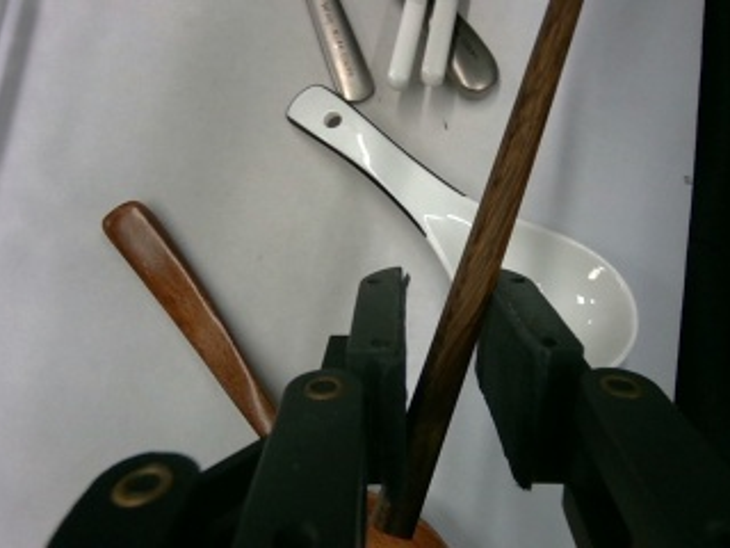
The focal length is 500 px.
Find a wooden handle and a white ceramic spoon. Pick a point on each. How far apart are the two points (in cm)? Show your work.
Wooden handle: pixel (131, 224), depth ≈ 16.2 cm
White ceramic spoon: pixel (585, 288), depth ≈ 14.9 cm
Offset in the image plane ≈ 14.5 cm
Depth offset = 16.2 - 14.9 = 1.3 cm
Distance = sqrt(offset in the image plane^2 + depth offset^2) = sqrt(14.5^2 + 1.3^2) = 14.6 cm
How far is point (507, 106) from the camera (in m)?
0.175
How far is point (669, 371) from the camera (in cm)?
16.2
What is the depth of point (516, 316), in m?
0.084
